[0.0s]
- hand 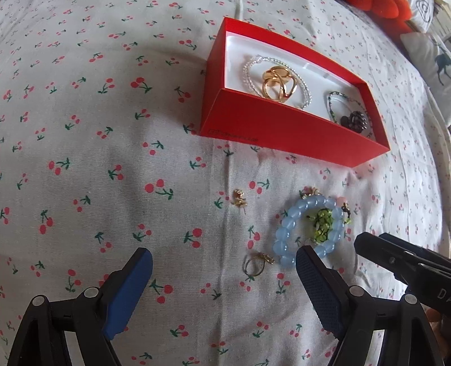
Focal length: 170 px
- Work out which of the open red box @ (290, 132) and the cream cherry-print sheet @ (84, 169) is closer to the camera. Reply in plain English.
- That would be the cream cherry-print sheet.
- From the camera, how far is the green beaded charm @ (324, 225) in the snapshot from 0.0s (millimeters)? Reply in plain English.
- Roughly 169 millimetres.
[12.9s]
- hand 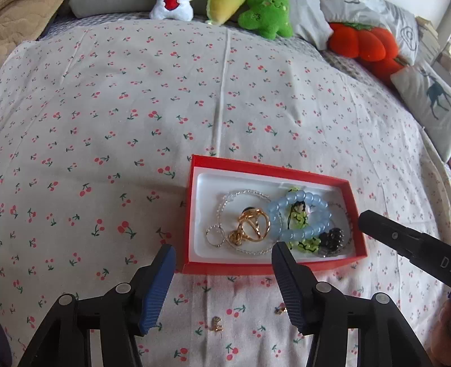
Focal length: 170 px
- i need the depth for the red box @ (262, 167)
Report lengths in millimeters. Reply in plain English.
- The red box @ (262, 167) sits about 191 millimetres away.
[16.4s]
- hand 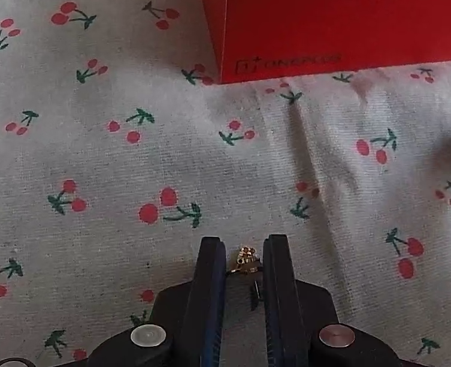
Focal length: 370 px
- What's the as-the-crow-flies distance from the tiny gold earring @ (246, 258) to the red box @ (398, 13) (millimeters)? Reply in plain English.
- Roughly 99 millimetres.
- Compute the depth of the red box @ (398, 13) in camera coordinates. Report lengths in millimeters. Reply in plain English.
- Close to 138 millimetres.
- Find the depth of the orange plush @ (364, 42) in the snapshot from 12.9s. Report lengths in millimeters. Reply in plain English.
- The orange plush @ (364, 42) in the snapshot from 12.9s sits about 477 millimetres away.
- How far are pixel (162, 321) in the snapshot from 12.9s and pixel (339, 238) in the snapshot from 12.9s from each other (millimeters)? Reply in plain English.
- Around 183 millimetres.
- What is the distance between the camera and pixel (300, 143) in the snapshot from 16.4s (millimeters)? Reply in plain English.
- 148 millimetres or so.
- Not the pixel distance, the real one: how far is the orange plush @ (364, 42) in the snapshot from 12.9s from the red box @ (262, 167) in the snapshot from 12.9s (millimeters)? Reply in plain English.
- Close to 751 millimetres.
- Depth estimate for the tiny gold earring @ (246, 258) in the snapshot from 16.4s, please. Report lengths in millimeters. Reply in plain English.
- I'd say 128 millimetres.
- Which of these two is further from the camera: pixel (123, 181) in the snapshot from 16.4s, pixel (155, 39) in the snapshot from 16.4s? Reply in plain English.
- I'd go with pixel (155, 39) in the snapshot from 16.4s.
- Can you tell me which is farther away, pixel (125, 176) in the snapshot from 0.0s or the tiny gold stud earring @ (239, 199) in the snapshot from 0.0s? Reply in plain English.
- I'd go with the tiny gold stud earring @ (239, 199) in the snapshot from 0.0s.
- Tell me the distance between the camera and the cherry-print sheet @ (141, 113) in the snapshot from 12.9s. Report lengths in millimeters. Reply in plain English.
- The camera is 245 millimetres from the cherry-print sheet @ (141, 113) in the snapshot from 12.9s.
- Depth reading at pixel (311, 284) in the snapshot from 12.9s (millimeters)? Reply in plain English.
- Approximately 77 millimetres.
